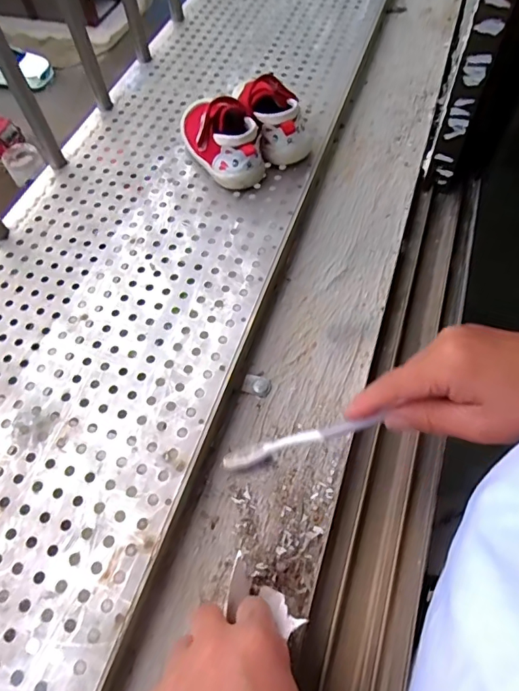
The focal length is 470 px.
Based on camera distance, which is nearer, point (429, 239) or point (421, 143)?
point (429, 239)

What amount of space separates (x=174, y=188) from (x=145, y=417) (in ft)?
0.882

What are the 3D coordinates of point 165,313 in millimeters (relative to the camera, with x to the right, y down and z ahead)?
(-85, -29, 427)

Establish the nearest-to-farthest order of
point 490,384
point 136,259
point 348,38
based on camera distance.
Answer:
1. point 490,384
2. point 136,259
3. point 348,38

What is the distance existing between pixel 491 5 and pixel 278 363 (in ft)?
1.039

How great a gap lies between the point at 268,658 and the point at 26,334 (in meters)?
0.332

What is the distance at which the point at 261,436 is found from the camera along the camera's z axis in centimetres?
38.7

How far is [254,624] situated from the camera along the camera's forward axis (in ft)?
0.841

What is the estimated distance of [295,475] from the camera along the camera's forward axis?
0.370m

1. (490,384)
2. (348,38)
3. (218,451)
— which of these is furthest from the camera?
(348,38)

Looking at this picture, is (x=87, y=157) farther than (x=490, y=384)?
Yes

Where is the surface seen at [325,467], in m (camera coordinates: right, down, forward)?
(0.051, 0.095, 0.368)

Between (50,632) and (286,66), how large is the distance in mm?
662

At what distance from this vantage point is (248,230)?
0.473 m

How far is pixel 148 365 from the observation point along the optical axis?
1.315ft

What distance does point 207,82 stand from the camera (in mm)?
627

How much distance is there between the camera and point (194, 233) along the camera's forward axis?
1.567 feet

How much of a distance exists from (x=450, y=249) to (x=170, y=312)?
277 millimetres

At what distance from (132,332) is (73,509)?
0.500ft

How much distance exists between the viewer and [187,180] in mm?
520

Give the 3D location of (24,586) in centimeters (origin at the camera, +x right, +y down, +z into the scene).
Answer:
(-16.0, 16.4, 32.0)

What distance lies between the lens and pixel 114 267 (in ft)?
1.517

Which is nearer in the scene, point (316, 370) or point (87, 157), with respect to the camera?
point (316, 370)
